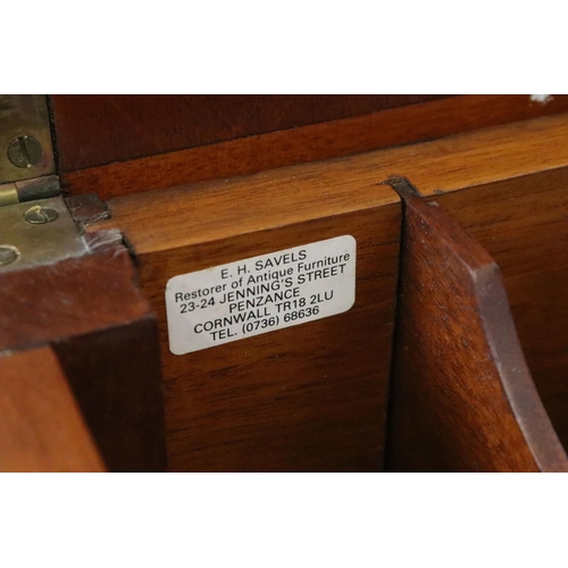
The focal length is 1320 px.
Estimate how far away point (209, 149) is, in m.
0.311
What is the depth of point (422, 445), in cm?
33.9
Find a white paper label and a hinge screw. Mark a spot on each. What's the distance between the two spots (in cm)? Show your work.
White paper label: pixel (261, 294), depth ≈ 30.8 cm
Hinge screw: pixel (24, 152), depth ≈ 29.3 cm
Offset across the image ≈ 6.1 cm
Depth offset = 30.8 - 29.3 = 1.5 cm
Total distance = √(offset across the image² + depth offset²) = √(6.1² + 1.5²) = 6.3 cm
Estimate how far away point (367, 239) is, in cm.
31.0
